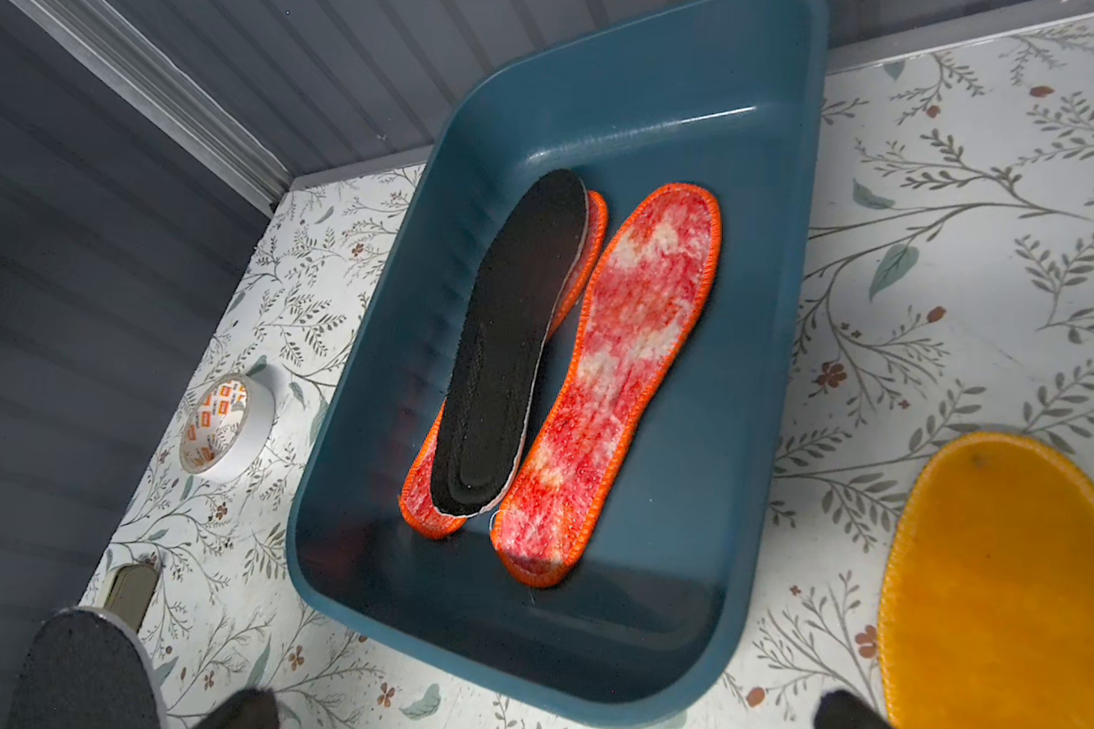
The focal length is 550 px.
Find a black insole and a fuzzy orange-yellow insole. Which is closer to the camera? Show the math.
Black insole: at (532, 255), depth: about 36.7 cm
Fuzzy orange-yellow insole: at (1023, 664), depth: about 19.3 cm
Compare the depths: 19.3 < 36.7
Answer: fuzzy orange-yellow insole
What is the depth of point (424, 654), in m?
0.230
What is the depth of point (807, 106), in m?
0.246
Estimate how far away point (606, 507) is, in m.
0.294
